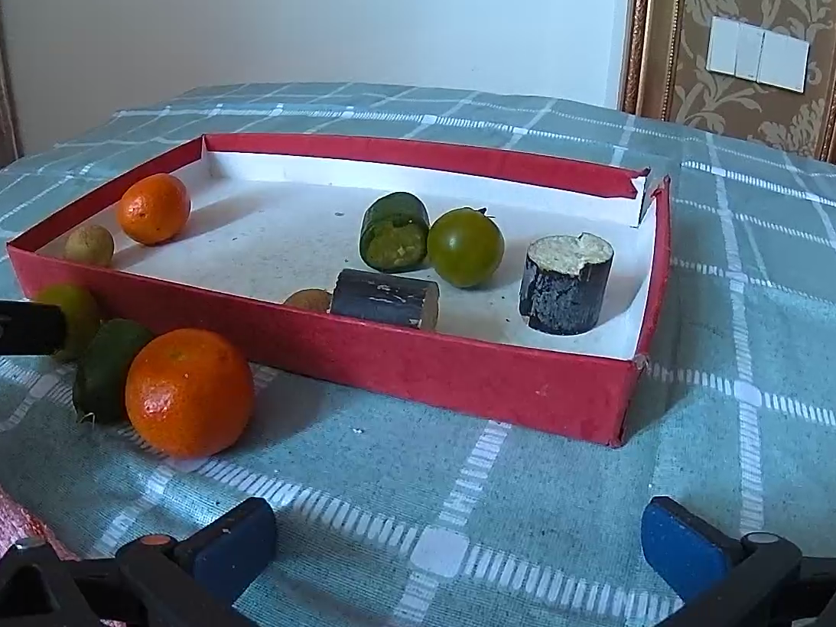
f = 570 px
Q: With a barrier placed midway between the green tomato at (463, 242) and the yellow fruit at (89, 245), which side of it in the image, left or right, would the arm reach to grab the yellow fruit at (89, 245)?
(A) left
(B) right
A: A
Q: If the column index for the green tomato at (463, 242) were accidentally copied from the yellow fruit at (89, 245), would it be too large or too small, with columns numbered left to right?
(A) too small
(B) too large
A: A
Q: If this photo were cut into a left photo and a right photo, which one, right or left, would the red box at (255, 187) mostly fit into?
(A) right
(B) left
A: B
